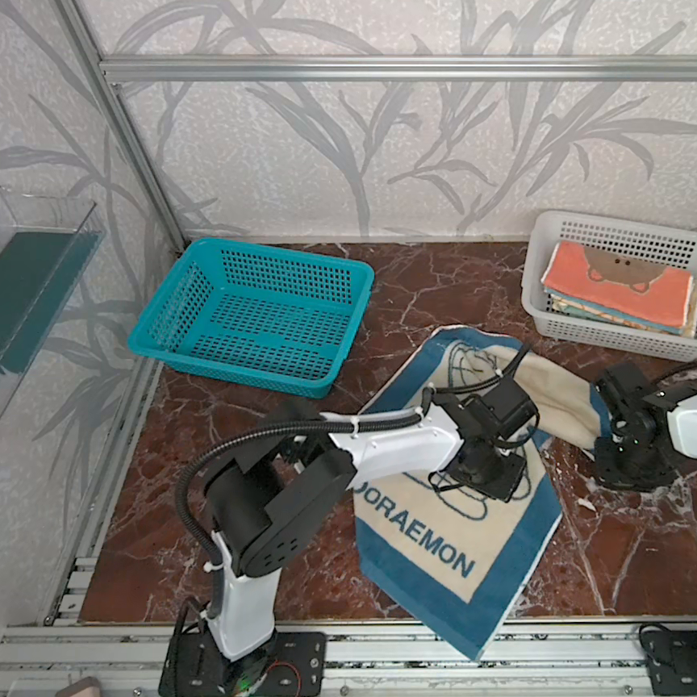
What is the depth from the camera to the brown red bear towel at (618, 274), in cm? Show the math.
Real size ≈ 28.0 cm
Opposite edges: (543, 250), (692, 298)
Size in the image = sqrt((692 - 543)^2 + (298 - 250)^2) = 157 px
Focal length ≈ 590 px
Depth = focal length * real size / size in the image = 590 * 28.0 / 157 = 105.2 cm
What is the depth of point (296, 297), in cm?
113.3
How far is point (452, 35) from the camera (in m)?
0.957
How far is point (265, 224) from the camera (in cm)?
126.6
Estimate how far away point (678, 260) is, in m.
1.153
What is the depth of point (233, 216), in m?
1.251
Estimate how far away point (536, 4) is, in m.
0.918
